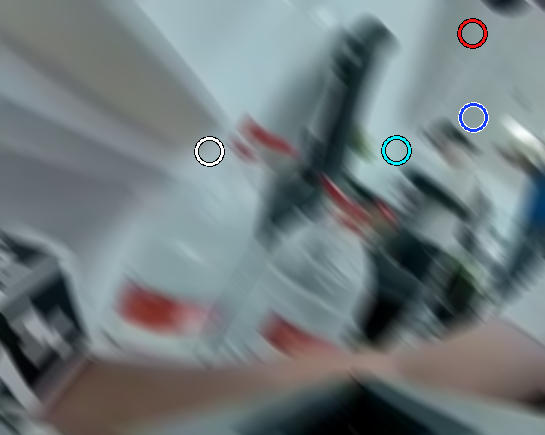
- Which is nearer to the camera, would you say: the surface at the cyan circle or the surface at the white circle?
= surface at the white circle
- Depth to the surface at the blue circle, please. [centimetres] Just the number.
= 350.6
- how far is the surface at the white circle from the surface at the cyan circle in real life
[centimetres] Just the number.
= 494.2
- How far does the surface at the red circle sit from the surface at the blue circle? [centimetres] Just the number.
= 200.9
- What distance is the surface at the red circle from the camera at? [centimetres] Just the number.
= 199.1
